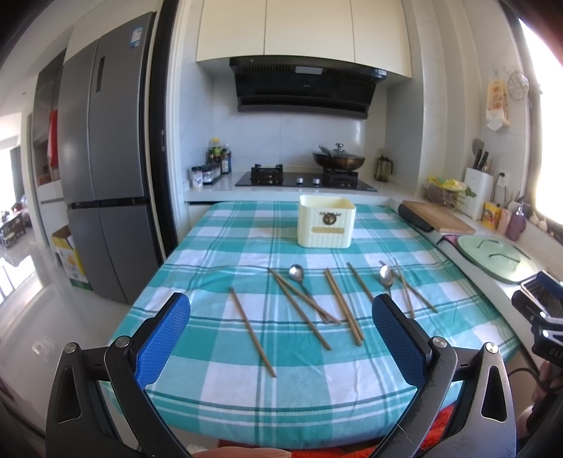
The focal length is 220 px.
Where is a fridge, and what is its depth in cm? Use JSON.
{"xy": [102, 147], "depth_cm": 79.4}
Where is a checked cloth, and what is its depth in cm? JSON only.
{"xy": [215, 388], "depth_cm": 23.6}
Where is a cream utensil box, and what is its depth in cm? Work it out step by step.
Location: (325, 220)
Opposite edges: (297, 220), (353, 223)
Span in pixels = sqrt((353 - 297)**2 + (223 - 220)**2) = 56 px
Physical span ~ 15.9 cm
Depth = focal length * physical span / span in pixels = 220 * 15.9 / 56 = 62.5 cm
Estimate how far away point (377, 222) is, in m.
0.82
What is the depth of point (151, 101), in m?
0.71
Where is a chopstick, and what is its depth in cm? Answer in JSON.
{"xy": [302, 314], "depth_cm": 38.9}
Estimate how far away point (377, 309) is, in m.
0.10
